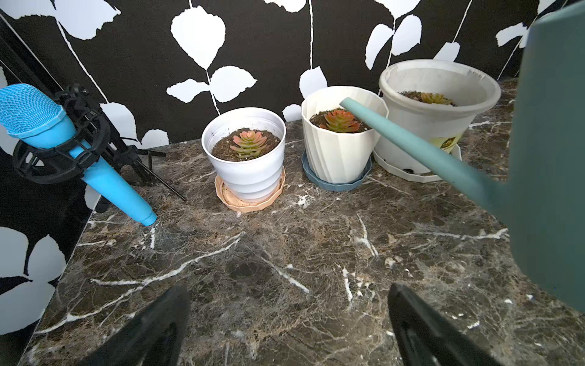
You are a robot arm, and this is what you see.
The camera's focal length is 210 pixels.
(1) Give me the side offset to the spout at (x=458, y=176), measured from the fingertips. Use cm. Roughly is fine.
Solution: 15 centimetres right
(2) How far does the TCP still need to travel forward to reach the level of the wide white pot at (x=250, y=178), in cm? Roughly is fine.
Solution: ~21 centimetres
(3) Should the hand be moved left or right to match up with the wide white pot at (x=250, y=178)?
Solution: left
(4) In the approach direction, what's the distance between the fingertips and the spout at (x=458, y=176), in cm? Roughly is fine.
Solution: ~10 centimetres
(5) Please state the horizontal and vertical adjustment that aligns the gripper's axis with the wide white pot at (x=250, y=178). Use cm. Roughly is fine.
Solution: 5 centimetres left; 5 centimetres down
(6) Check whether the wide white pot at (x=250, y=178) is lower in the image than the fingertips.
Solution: no
